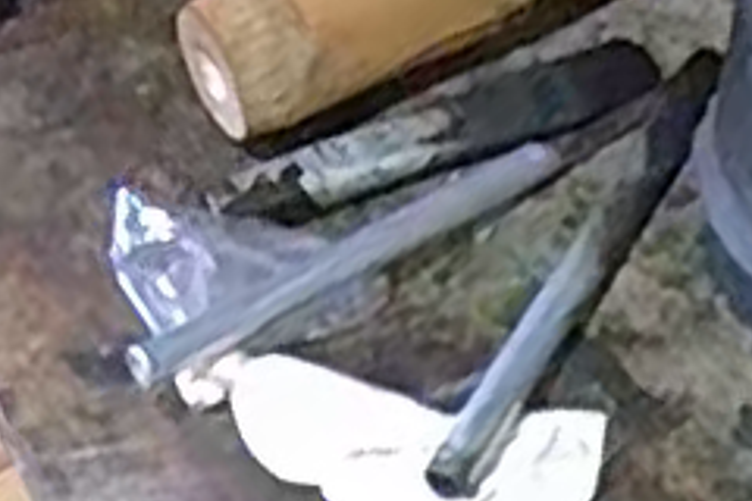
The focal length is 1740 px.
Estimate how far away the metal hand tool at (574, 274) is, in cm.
51.7
